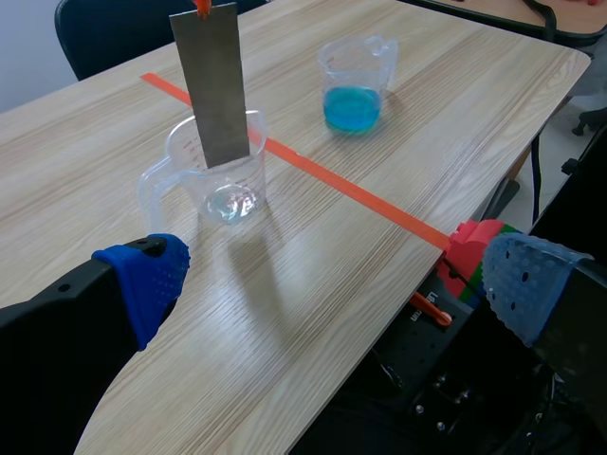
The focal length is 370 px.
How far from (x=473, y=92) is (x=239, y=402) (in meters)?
0.53

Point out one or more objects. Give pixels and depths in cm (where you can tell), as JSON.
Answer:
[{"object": "strip", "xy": [215, 85], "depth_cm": 26.0}, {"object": "clear beaker", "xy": [223, 174]}]

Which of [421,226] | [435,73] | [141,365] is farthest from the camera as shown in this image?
[435,73]

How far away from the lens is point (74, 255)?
1.213 ft

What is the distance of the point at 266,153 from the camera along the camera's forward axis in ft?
1.53

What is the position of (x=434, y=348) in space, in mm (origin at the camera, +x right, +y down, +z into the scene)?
(182, 160, 525)

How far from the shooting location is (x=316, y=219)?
1.293ft

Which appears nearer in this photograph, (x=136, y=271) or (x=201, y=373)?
(x=136, y=271)

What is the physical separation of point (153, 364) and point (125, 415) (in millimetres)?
40

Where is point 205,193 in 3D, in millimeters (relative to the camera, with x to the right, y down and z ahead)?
(-91, -38, 338)

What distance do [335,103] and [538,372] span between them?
37.0cm

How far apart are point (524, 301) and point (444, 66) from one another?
60.8 cm

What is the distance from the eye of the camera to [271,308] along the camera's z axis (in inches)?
12.96

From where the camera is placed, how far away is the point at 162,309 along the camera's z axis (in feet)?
0.33

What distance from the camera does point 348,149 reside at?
46.7 centimetres

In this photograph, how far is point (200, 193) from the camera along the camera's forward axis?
34.0 centimetres

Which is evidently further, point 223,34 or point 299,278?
point 299,278

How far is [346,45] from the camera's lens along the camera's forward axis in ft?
1.56
